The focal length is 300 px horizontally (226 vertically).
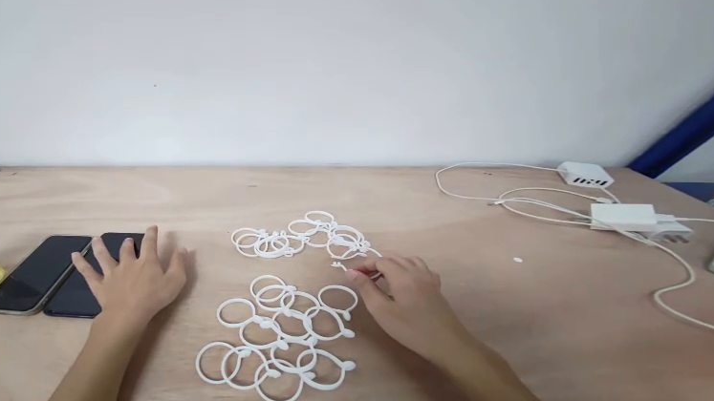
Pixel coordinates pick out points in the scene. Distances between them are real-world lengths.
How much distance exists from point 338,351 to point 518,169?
59.9cm

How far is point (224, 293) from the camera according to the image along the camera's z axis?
31.6 cm

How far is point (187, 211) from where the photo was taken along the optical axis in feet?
1.43

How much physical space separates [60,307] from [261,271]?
0.798ft

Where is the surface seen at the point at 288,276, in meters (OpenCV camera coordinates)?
(-0.084, 0.125, 0.363)

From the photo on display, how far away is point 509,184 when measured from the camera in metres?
0.68

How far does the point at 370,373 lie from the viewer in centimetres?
29.3

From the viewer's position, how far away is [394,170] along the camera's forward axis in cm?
66.2

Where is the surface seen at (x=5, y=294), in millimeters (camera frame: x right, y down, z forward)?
(-455, 170, 254)

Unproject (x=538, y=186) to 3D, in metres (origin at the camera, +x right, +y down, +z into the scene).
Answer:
(0.298, -0.033, 0.689)

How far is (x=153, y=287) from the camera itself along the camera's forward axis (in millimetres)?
256

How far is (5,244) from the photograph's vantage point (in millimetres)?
278

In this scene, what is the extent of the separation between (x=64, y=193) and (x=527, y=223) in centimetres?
79.4

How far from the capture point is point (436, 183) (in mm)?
645

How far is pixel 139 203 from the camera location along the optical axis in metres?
0.43

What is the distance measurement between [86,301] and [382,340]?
1.084 ft
